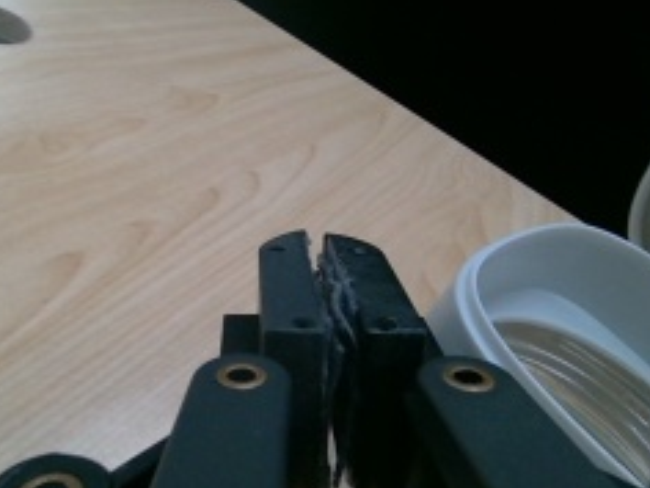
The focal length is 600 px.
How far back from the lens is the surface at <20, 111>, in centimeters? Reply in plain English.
The surface at <20, 111> sits about 25.2 centimetres away.

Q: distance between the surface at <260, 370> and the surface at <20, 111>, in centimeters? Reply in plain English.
Just about 23.1 centimetres.

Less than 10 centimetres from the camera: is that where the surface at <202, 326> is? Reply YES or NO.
NO

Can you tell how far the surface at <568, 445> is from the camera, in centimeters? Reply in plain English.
It's roughly 6.4 centimetres from the lens.

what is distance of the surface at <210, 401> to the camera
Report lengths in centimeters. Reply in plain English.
I'd estimate 6.7 centimetres.

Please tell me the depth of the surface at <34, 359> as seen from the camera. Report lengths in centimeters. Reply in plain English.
Its depth is about 16.2 centimetres.

